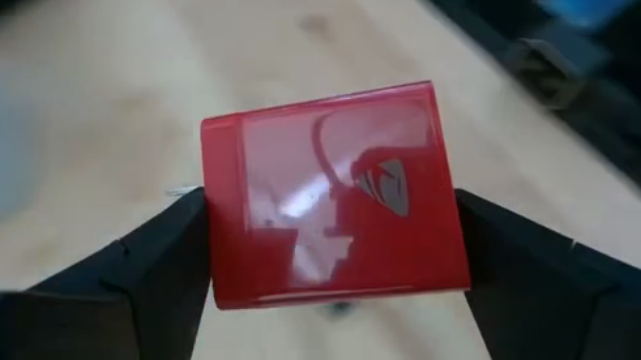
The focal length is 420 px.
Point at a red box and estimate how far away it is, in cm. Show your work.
Location: (334, 227)
Endpoints: (322, 99), (343, 299)
Span in pixels = √((343 − 322)² + (299 − 99)²) = 201 px
Real span ≈ 4.5 cm
Depth = focal length × real span ÷ span in pixels = 420 × 4.5 ÷ 201 = 9.4 cm
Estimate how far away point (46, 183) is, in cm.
37.2
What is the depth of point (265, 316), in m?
0.288
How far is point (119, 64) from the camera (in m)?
0.411
